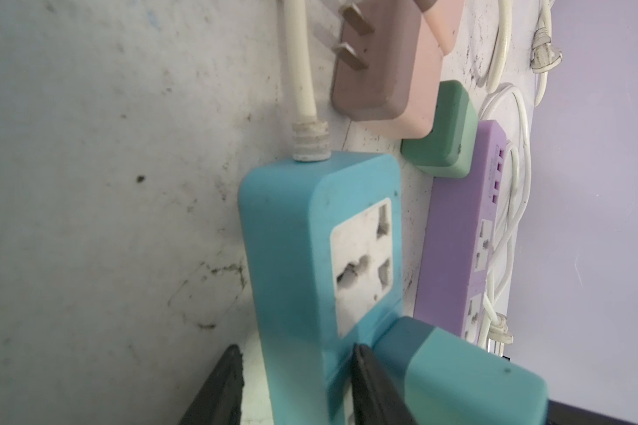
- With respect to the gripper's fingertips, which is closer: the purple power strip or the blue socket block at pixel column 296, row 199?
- the blue socket block
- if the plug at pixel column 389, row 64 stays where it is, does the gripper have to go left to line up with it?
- no
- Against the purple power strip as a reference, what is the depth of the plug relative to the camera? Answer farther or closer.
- closer
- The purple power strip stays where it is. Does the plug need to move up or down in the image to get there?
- down
